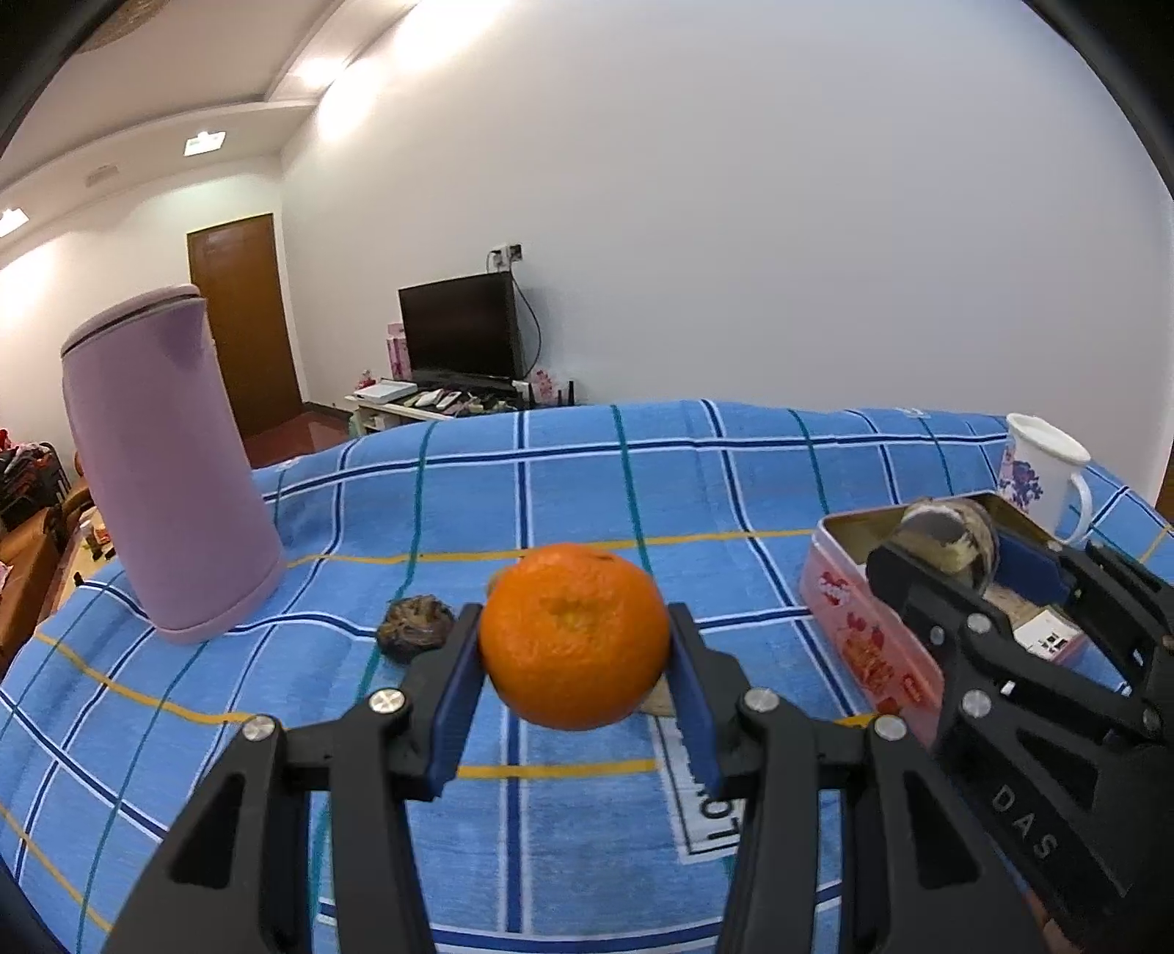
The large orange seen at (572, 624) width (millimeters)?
~43 mm
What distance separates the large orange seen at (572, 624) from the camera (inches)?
~3.7 in
